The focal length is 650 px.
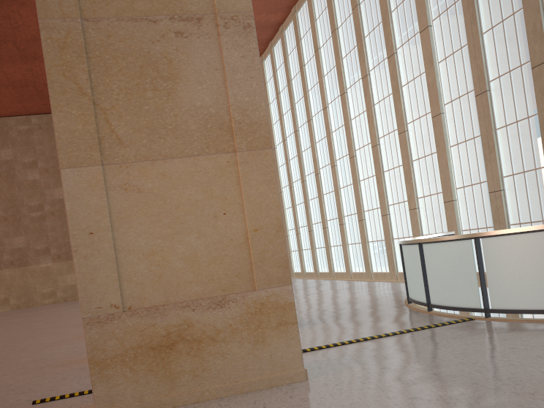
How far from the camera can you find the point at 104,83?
30.8ft

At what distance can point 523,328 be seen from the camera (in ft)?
36.5

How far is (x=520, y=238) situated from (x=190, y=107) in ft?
21.7

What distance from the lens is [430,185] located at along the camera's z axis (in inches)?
1083

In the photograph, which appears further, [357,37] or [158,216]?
[357,37]

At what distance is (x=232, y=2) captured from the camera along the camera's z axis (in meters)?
9.90

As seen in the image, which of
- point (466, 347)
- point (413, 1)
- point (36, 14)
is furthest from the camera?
point (36, 14)

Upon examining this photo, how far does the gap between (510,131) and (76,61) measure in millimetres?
16353

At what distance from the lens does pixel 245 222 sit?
963cm

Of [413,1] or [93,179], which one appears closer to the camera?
[93,179]

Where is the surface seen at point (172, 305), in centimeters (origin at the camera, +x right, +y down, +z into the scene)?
(-142, 145, 924)

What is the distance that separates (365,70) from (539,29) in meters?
13.5

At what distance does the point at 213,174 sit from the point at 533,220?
48.3 ft

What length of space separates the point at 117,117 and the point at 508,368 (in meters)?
6.39

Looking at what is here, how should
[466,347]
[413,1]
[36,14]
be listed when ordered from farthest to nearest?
1. [36,14]
2. [413,1]
3. [466,347]

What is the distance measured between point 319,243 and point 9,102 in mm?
30079

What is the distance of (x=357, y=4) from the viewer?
32618mm

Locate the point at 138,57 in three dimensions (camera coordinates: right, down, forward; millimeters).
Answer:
(-1897, -2083, 9530)

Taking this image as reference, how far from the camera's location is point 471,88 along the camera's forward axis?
77.7 ft

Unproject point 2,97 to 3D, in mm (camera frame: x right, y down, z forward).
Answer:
(-21732, -8527, 54355)

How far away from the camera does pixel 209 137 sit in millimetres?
9643

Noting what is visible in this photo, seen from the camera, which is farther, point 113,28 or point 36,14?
point 36,14

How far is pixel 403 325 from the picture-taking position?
44.7 ft
